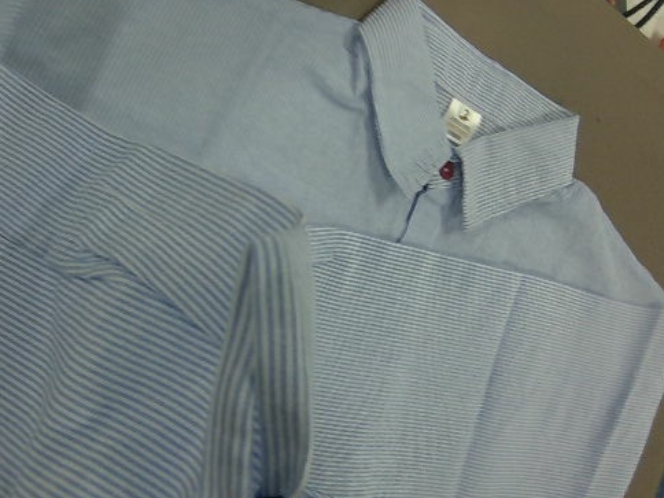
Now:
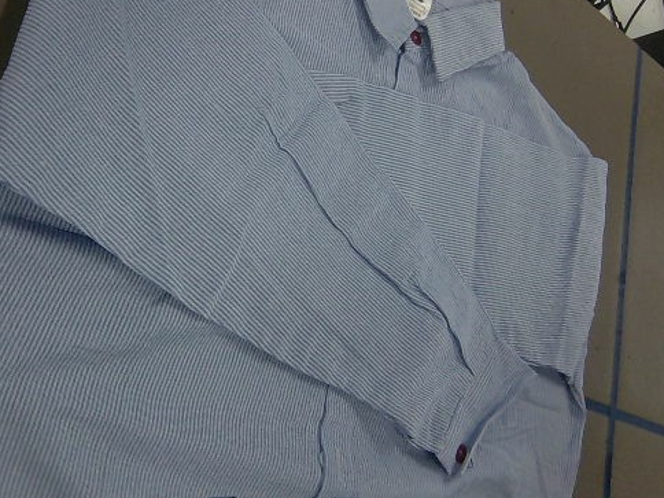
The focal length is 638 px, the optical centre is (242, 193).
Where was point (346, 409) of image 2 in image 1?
out of view
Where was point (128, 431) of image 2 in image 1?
out of view
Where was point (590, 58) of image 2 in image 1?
out of view
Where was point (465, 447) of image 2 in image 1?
out of view
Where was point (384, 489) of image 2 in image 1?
out of view
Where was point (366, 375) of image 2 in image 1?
out of view
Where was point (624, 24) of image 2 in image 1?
out of view
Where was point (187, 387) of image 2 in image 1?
out of view
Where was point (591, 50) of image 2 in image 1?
out of view
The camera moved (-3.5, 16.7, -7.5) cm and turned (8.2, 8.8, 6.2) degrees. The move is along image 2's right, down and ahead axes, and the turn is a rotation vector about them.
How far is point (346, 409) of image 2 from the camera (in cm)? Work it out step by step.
Same point in image 1: out of view, so can't triangulate
Depth ≈ 42.4 cm
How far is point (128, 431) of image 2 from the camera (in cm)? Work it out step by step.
Same point in image 1: out of view, so can't triangulate
Depth ≈ 34.4 cm
